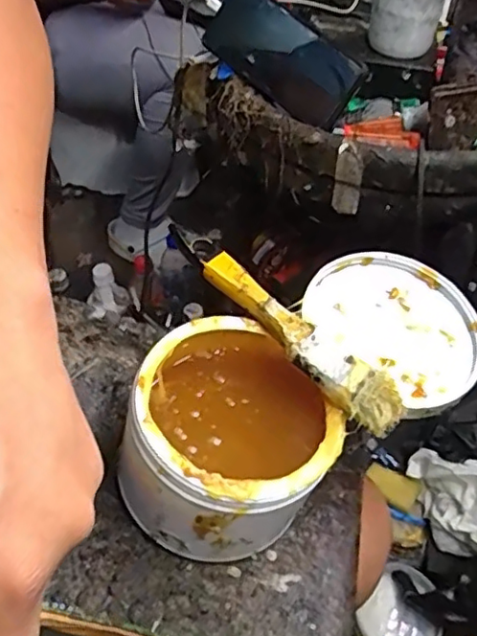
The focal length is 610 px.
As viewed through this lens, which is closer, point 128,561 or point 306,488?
point 306,488

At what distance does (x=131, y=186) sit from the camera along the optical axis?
1137 millimetres

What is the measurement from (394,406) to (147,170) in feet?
2.956

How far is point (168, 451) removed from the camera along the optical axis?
28.0 centimetres

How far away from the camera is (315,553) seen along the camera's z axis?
1.146 ft

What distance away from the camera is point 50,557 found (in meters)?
0.189

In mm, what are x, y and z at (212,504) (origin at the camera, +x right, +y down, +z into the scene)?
(-12, 83, 279)

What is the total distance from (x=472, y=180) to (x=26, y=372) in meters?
0.443

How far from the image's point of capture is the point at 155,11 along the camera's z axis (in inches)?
40.27

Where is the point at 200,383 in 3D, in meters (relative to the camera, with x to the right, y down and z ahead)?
(-0.021, 0.036, 0.343)

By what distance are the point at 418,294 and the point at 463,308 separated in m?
0.029

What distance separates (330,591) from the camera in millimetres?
341

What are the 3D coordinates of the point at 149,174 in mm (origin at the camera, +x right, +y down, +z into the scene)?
(-165, -267, 1113)

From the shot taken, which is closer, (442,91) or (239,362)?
(239,362)

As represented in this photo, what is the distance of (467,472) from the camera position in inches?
27.08

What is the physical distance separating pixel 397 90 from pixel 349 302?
30.2cm

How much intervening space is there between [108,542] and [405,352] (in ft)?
0.642

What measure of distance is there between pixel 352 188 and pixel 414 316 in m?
0.211

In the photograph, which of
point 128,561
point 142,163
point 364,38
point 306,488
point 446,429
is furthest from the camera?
point 142,163

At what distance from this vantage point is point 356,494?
0.382 m

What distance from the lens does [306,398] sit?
0.336 m

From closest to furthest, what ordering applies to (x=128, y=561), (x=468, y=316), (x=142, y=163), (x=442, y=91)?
1. (x=128, y=561)
2. (x=468, y=316)
3. (x=442, y=91)
4. (x=142, y=163)

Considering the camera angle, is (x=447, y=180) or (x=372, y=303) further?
(x=447, y=180)
